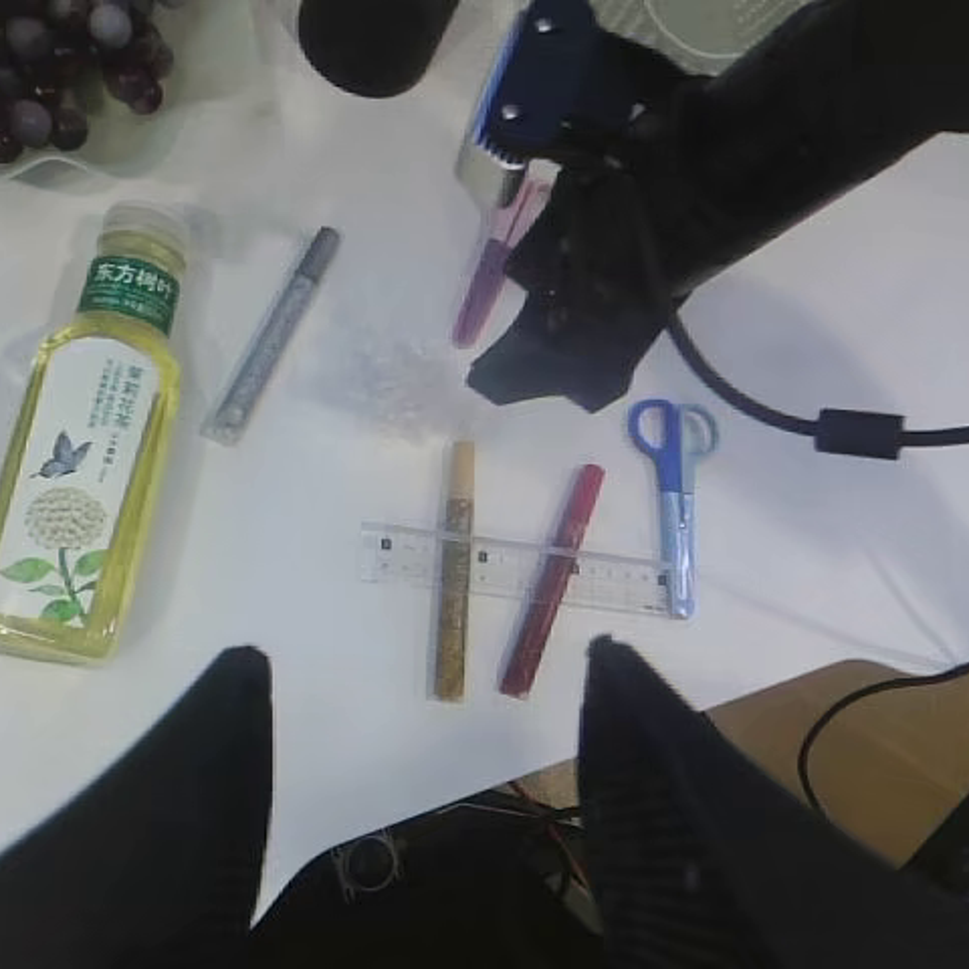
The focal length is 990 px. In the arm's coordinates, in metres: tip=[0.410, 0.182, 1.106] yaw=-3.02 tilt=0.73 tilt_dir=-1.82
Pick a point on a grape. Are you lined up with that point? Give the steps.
Grape: pixel (31, 120)
Spot straight below the gripper: (171, 744)
Gap right in the image ≈ -0.085 m
Gap up in the image ≈ 0.258 m
Image right, in the arm's axes = (cos(yaw), sin(yaw)) = (cos(-3.02), sin(-3.02)) = (-0.993, -0.121)
Image up, in the arm's axes = (-sin(yaw), cos(yaw)) = (0.121, -0.993)
Move = gap right × image right + gap up × image up = -0.085 × (-0.993, -0.121) + 0.258 × (0.121, -0.993) = (0.116, -0.246) m
Goal = tip + move = (0.410, 0.182) + (0.116, -0.246) = (0.526, -0.064) m
Length of the move = √(0.116² + (-0.246)²) = 0.272 m
Lined up (within 0.02 m)? 0.272 ≥ 0.02, so no
